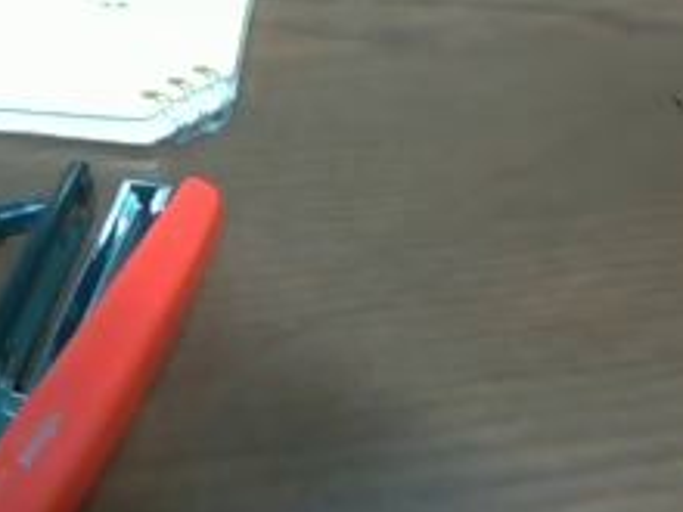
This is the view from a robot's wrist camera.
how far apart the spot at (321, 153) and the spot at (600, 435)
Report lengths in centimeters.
11.2 centimeters

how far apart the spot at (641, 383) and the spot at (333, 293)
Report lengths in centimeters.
8.3 centimeters

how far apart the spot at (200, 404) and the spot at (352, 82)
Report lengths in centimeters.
12.0 centimeters

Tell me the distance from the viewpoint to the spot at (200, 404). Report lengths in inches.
9.6 inches

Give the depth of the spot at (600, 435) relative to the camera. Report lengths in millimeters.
246 millimeters

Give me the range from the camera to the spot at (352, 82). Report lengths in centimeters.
31.4 centimeters

